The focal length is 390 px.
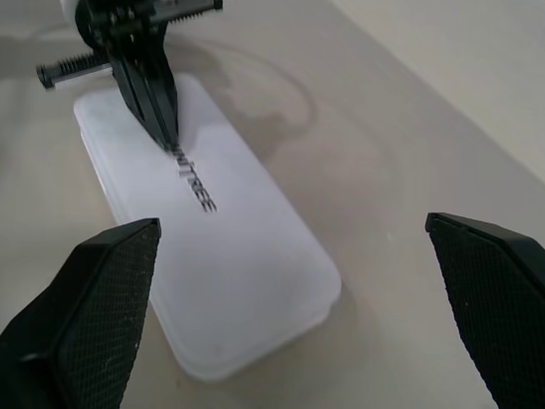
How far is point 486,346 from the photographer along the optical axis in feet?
0.255

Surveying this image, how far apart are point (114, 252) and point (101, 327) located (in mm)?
14

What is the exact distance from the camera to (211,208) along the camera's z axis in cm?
22.1

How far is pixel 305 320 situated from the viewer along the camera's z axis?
0.194 m

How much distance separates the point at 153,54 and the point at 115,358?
0.213 metres

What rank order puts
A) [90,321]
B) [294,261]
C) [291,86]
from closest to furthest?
[90,321] → [294,261] → [291,86]

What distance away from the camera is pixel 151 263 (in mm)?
97

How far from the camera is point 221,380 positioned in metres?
0.175

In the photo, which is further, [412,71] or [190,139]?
[412,71]

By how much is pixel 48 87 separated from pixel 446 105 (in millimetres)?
313

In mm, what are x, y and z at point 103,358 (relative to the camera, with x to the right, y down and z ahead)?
(-29, 27, 67)

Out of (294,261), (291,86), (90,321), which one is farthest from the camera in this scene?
(291,86)

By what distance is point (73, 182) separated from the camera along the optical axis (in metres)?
0.240

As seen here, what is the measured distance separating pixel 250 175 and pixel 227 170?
0.015 meters

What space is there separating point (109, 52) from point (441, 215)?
0.218 m

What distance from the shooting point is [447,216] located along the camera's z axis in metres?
0.095

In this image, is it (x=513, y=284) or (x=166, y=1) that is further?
(x=166, y=1)

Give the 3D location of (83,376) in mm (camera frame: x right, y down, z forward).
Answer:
(-30, 27, 61)

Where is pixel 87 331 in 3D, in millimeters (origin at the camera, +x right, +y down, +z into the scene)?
(-30, 20, 62)

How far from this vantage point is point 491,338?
0.076m

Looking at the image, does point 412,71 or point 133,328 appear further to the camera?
point 412,71

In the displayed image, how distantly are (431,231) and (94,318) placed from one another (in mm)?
81

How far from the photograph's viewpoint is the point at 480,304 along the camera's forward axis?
7.9 centimetres
